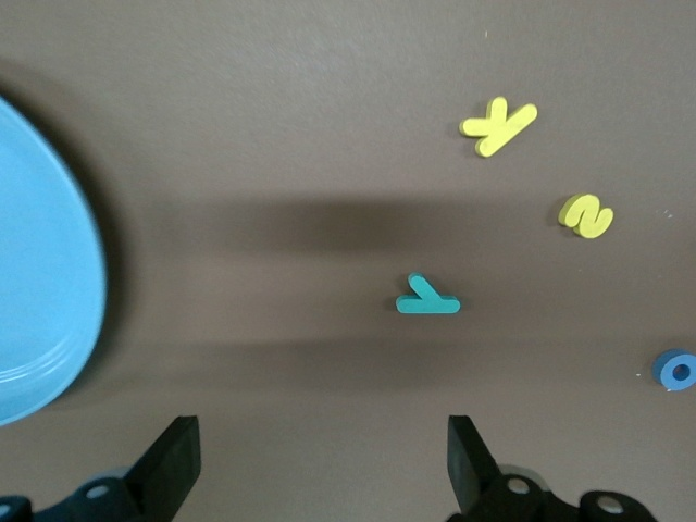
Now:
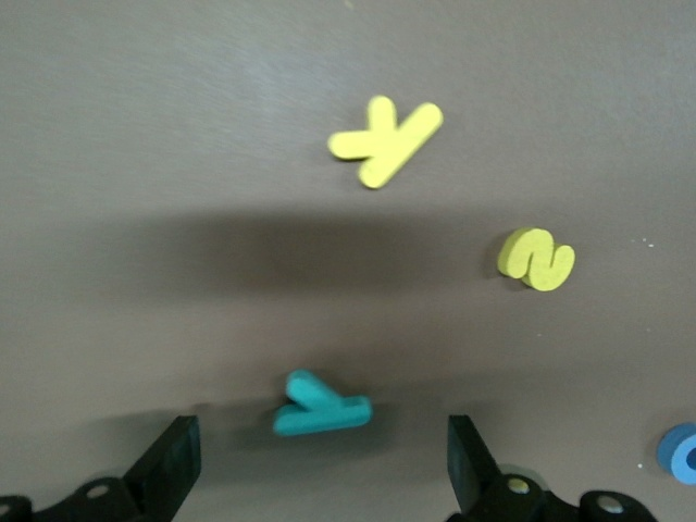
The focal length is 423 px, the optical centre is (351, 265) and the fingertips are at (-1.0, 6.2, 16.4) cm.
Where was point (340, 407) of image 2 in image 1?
[440, 300]
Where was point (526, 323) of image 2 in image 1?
[572, 260]
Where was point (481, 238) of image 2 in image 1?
[549, 198]
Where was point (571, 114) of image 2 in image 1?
[626, 117]
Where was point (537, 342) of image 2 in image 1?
[578, 275]
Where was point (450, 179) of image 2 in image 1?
[535, 156]
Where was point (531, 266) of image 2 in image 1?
[581, 220]
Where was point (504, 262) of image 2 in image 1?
[563, 216]
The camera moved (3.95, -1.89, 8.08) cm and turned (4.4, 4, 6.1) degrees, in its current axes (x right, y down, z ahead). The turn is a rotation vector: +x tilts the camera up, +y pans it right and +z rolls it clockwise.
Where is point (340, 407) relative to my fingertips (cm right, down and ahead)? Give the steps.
Same point in image 1: (440, 300)
Lens distortion: small
Corrected for the turn = (440, 300) rotated by (-4.4, -4, -6.1) degrees = (415, 324)
Shift in y = 324 − 407 = -83 px
Pixels from centre = 324 − 265 = 59 px
Depth = (focal length × move down − pixels from centre × move ahead) / shift = (423 × (-1.89) − 59 × 8.08) / (-83) = (-799.47 − 476.72) / (-83) = -1276.19 / (-83) = 15.4 cm
Right of the camera = (x − centre x) × depth / focal length = (340 − 351) × 15.4 / 423 = -0.4 cm
Down from the camera = (y − centre y) × depth / focal length = (407 − 265) × 15.4 / 423 = 5.2 cm
From the fingertips = (right, down, depth) − fingertips = (-0.4, 5.2, 15.4) − (-1.0, 6.2, 16.4) = (0.6, -1.0, -1.0) cm
Between the fingers? maybe
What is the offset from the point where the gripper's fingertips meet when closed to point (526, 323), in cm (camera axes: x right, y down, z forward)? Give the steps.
Same point in image 1: (572, 260)
Lens distortion: small
Corrected for the turn = (572, 260) rotated by (-4.4, -4, -6.1) degrees = (536, 271)
Shift in y = 271 − 323 = -52 px
Pixels from centre = 271 − 265 = 6 px
Depth = (focal length × move down − pixels from centre × move ahead) / shift = (423 × (-1.89) − 6 × 8.08) / (-52) = (-799.47 − 48.48) / (-52) = -847.95 / (-52) = 16.3 cm
Right of the camera = (x − centre x) × depth / focal length = (526 − 351) × 16.3 / 423 = 6.7 cm
Down from the camera = (y − centre y) × depth / focal length = (323 − 265) × 16.3 / 423 = 2.2 cm
From the fingertips = (right, down, depth) − fingertips = (6.7, 2.2, 16.3) − (-1.0, 6.2, 16.4) = (7.7, -4.0, -0.1) cm
Between the fingers? no
